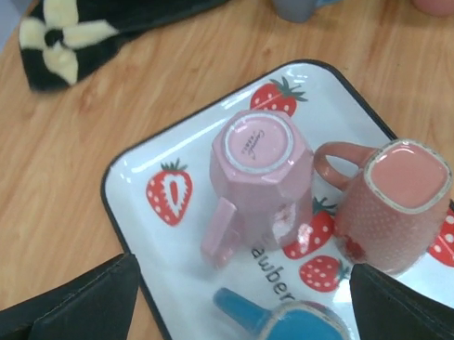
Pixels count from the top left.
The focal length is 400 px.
Suppose a robot drags the pink mug at (390, 216) a little to the left. Relative to the image, is that away from the centre or toward the centre? Toward the centre
Seen from the wrist camera, should the robot steer its gripper left or right to retreat from the pink mug at (390, 216)? Left
